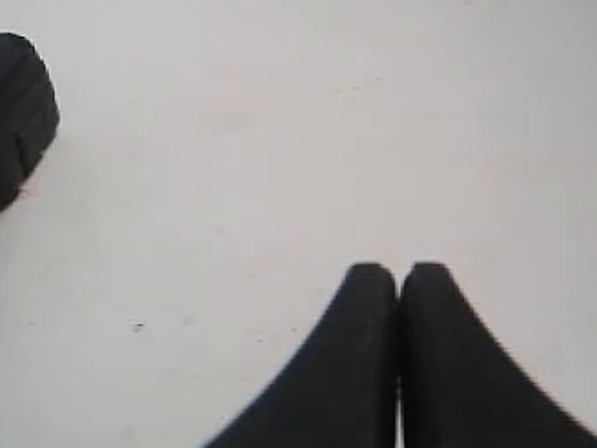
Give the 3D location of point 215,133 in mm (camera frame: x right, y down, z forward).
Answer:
(-44, -48, 482)

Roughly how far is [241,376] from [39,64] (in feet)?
0.733

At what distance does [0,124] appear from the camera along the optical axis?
1.466 ft

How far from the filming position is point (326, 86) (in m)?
0.504

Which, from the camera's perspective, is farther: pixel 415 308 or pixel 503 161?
pixel 503 161

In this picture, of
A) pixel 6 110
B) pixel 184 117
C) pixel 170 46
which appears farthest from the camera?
pixel 170 46

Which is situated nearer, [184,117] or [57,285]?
[57,285]

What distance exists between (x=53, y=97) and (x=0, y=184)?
2.77 inches

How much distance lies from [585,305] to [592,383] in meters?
0.039

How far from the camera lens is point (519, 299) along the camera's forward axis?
362 mm

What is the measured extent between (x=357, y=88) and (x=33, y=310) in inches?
8.14

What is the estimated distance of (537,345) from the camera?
344mm

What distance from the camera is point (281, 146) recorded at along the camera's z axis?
1.527 feet

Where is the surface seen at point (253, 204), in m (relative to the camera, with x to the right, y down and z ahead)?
(-0.021, -0.009, 0.431)

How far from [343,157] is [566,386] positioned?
0.171 m

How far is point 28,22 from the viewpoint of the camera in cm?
61.1

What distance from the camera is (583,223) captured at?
39.0cm

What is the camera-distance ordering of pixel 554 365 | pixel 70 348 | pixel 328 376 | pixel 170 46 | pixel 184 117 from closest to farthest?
pixel 328 376
pixel 554 365
pixel 70 348
pixel 184 117
pixel 170 46

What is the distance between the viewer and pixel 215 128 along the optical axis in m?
0.485

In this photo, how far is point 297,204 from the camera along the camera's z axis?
16.80 inches

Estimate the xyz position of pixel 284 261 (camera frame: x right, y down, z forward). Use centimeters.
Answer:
(-0.6, 1.6, 39.9)

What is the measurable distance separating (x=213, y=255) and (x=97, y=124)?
0.451ft

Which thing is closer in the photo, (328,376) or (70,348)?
(328,376)
